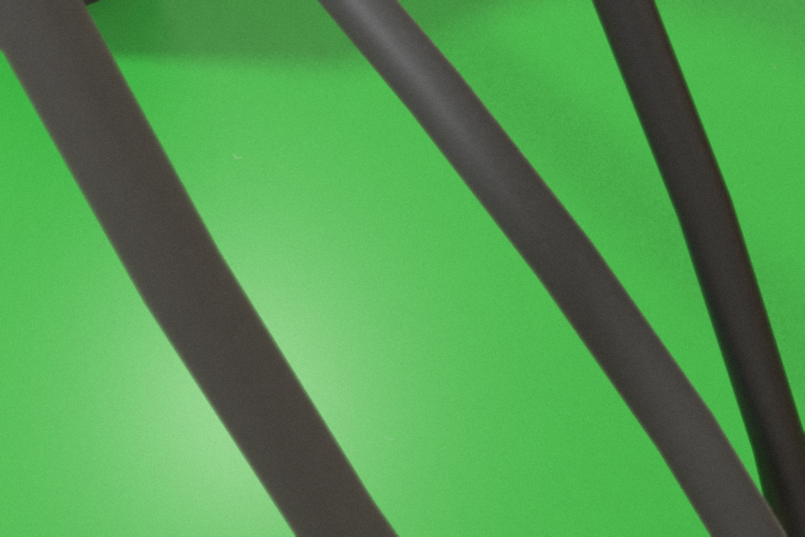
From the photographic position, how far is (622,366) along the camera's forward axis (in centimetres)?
23.6

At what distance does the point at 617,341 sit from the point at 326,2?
0.202 ft

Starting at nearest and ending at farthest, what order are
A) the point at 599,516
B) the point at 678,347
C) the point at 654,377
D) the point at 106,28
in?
the point at 654,377 < the point at 599,516 < the point at 678,347 < the point at 106,28

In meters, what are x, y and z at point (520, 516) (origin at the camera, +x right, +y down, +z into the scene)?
(0.033, 0.070, 0.522)

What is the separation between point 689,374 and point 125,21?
0.23 meters

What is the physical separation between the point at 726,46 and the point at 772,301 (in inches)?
4.19

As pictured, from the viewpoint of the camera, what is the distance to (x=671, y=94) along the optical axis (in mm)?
229

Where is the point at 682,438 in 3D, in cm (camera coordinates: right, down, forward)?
(3.5, 2.1, 23.4)

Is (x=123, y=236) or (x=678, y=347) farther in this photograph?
(x=678, y=347)

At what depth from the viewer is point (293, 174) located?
1.959ft

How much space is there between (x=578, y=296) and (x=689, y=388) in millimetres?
18

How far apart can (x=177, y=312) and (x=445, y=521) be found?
1.079 ft

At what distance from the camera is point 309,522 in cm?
21.4

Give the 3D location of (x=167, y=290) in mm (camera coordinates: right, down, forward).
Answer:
(-25, 2, 200)

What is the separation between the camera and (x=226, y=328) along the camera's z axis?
0.20m

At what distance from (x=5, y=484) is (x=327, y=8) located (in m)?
0.31

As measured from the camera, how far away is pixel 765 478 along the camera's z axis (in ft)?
0.81

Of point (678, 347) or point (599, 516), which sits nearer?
point (599, 516)

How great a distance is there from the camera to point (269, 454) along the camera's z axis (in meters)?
0.21

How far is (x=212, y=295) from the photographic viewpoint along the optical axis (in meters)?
0.20

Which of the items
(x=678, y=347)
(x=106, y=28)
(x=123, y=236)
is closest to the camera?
(x=123, y=236)

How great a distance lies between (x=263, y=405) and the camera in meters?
0.21

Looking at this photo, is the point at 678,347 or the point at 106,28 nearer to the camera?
the point at 678,347
